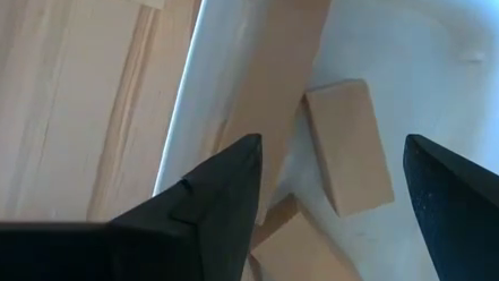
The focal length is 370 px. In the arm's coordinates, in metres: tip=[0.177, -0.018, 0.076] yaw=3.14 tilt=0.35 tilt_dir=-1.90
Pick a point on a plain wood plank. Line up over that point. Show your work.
Plain wood plank: pixel (281, 64)
Going straight down, the gripper lands at: (310, 127)
Gap right in the image ≈ -0.014 m
Gap up in the image ≈ 0.030 m
Image right, in the arm's axes = (cos(yaw), sin(yaw)) = (cos(3.14), sin(3.14)) = (-1.000, 0.002)
Image up, in the arm's axes = (-sin(yaw), cos(yaw)) = (-0.002, -1.000)
Move = gap right × image right + gap up × image up = -0.014 × (-1.000, 0.002) + 0.030 × (-0.002, -1.000) = (0.014, -0.030) m
New position = tip + move = (0.177, -0.018) + (0.014, -0.030) = (0.191, -0.048) m
Distance to move = √(0.014² + (-0.030)²) = 0.033 m
Lined up already (within 0.02 m)? 0.033 ≥ 0.02, so no
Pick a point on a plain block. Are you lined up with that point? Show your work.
Plain block: pixel (346, 145)
Going straight down, the gripper lands at: (310, 127)
Gap right in the image ≈ 0.018 m
Gap up in the image ≈ -0.010 m
Image right, in the arm's axes = (cos(yaw), sin(yaw)) = (cos(3.14), sin(3.14)) = (-1.000, 0.002)
Image up, in the arm's axes = (-sin(yaw), cos(yaw)) = (-0.002, -1.000)
Move = gap right × image right + gap up × image up = 0.018 × (-1.000, 0.002) + (-0.010) × (-0.002, -1.000) = (-0.018, 0.010) m
New position = tip + move = (0.177, -0.018) + (-0.018, 0.010) = (0.159, -0.008) m
Distance to move = √((-0.018)² + 0.010²) = 0.021 m
Lined up (within 0.02 m)? 0.021 ≥ 0.02, so no
